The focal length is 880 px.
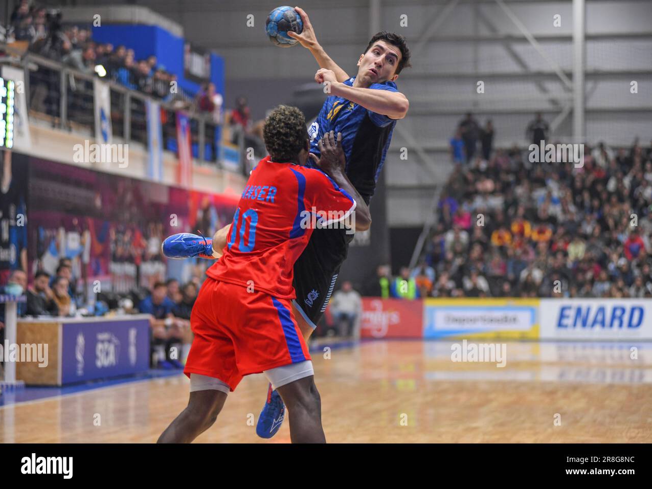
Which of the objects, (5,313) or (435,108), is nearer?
(5,313)

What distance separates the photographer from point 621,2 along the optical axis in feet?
97.6

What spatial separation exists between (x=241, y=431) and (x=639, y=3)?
86.3 ft

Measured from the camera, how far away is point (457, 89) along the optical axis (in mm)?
30444

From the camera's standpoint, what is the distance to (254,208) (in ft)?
14.8

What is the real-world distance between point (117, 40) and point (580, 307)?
13.7 m

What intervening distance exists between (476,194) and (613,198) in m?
4.01

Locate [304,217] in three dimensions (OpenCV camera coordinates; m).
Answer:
(-0.11, -0.14, 4.54)

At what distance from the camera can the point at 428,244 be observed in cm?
2745

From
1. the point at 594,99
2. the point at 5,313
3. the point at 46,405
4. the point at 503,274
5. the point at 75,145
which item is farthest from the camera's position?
the point at 594,99

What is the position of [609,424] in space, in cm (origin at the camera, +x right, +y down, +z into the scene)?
(279, 177, 867)

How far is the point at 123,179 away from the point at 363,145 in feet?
42.0

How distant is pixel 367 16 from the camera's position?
99.3 ft

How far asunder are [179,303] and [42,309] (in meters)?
3.19

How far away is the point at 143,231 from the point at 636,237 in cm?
1369

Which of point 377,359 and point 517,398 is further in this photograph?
point 377,359

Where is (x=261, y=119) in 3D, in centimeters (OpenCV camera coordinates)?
(-215, -417, 2941)

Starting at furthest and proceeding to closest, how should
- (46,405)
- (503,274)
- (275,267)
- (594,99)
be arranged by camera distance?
1. (594,99)
2. (503,274)
3. (46,405)
4. (275,267)

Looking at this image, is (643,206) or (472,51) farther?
(472,51)

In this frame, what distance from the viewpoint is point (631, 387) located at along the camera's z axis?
1208 centimetres

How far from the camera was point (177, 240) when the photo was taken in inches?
202

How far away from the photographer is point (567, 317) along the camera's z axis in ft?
74.5

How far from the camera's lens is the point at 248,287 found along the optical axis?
14.4ft
